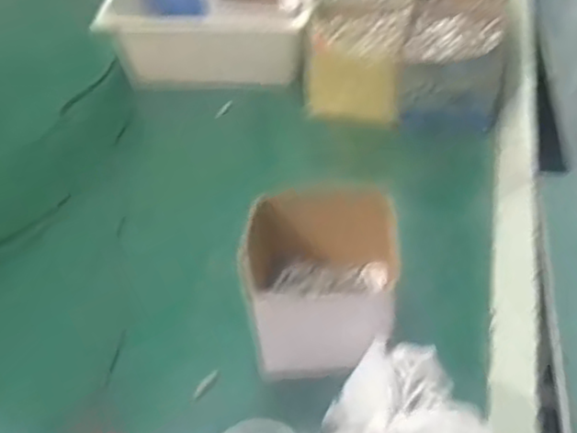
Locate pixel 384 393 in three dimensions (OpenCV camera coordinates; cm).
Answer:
(8.2, 14.7, 60.2)

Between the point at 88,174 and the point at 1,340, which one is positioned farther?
the point at 88,174

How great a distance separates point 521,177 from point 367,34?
30.6cm

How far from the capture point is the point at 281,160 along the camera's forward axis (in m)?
0.961

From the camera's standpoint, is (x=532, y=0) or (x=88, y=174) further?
(x=532, y=0)

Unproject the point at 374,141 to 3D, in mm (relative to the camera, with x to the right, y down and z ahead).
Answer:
(116, -102, 948)

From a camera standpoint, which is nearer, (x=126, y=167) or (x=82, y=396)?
(x=82, y=396)

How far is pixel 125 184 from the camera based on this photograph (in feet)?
3.137

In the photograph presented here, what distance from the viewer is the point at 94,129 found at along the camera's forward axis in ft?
3.282

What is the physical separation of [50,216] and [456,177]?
19.66 inches

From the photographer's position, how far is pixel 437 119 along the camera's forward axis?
91.1 cm

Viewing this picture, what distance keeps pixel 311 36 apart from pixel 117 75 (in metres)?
0.303

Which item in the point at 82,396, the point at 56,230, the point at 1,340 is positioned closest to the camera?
the point at 82,396

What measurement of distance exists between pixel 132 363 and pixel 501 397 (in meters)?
0.355

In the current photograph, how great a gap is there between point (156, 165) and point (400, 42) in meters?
0.355

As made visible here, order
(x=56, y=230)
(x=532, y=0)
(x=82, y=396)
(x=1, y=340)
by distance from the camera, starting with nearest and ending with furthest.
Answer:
1. (x=82, y=396)
2. (x=1, y=340)
3. (x=56, y=230)
4. (x=532, y=0)

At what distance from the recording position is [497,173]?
2.782ft

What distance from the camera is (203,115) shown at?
995mm

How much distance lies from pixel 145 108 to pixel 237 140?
0.468 ft

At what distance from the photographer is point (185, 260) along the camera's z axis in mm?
895

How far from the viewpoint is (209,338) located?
759mm

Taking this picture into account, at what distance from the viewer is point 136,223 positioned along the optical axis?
0.926 m

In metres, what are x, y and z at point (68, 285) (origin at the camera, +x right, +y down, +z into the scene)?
(-0.240, 0.074, 0.871)
